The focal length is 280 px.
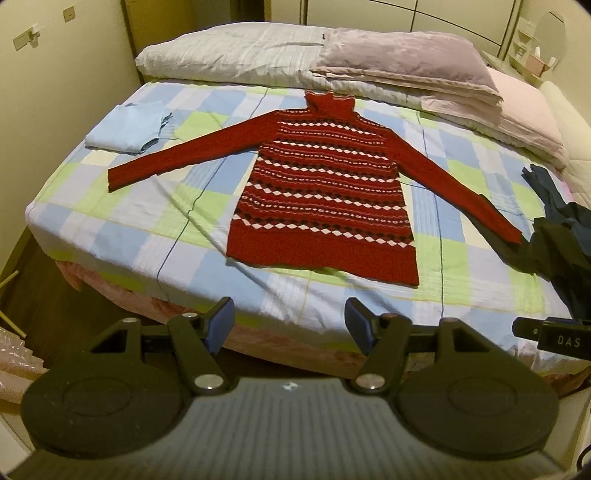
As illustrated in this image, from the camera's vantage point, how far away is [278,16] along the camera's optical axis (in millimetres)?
1796

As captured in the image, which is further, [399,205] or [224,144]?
[224,144]

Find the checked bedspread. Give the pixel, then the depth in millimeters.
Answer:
(147, 229), 565 millimeters

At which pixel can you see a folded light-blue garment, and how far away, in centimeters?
[125, 127], 74.3 centimeters

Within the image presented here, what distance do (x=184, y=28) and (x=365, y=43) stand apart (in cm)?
201.7

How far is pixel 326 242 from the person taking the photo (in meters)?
0.561

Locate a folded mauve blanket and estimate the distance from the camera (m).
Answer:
(402,62), 0.810 m

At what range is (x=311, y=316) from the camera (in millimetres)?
478

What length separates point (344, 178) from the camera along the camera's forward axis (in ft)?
2.217

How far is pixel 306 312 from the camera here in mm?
480

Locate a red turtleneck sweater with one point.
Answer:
[325, 192]

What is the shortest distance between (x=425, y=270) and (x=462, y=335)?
1.687 ft

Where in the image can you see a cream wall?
(55,92)

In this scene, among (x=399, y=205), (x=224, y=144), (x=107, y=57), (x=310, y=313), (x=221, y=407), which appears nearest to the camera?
(x=221, y=407)

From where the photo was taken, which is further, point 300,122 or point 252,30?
point 252,30

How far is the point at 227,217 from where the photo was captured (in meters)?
0.595

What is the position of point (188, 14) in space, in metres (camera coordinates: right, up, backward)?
(-0.949, 2.068, -1.827)

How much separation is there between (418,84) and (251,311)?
0.946 metres

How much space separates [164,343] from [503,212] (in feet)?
2.955

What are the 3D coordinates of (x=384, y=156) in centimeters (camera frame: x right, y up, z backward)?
(26.8, 22.8, -73.5)

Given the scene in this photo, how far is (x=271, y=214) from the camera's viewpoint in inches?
23.40

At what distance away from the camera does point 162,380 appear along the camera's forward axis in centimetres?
5.7
